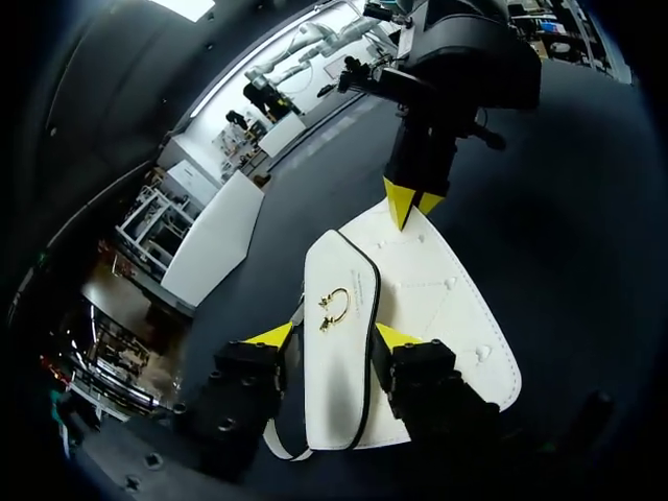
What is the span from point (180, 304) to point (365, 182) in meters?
3.897

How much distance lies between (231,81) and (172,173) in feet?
7.956

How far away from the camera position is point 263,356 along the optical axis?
8.1 centimetres

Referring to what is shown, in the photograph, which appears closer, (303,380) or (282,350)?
(282,350)

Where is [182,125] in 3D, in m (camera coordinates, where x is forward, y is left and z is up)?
(3.612, 3.498, 2.836)

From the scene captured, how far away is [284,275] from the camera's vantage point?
358 mm

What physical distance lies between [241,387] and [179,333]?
4.567 m

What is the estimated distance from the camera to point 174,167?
3604mm

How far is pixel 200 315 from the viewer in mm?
534

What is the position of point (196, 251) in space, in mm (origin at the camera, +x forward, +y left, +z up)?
(483, 347, -6)

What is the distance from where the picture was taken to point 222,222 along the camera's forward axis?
0.515 metres

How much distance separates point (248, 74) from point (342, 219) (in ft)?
5.218

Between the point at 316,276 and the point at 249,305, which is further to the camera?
the point at 249,305

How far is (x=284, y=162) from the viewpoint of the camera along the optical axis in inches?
43.59

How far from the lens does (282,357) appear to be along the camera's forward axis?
9.1cm

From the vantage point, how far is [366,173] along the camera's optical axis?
1.265ft

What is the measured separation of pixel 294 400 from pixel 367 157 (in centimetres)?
43.8

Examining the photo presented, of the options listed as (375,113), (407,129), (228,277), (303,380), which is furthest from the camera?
(375,113)

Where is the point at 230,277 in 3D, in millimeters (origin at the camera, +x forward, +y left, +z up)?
(535, 273, -75)

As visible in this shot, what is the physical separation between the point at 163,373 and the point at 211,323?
159.05 inches

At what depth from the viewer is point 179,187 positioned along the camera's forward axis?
3612 mm

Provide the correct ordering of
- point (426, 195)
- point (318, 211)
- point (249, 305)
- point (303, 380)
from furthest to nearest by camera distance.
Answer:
point (318, 211)
point (249, 305)
point (303, 380)
point (426, 195)

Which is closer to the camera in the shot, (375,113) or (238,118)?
(375,113)
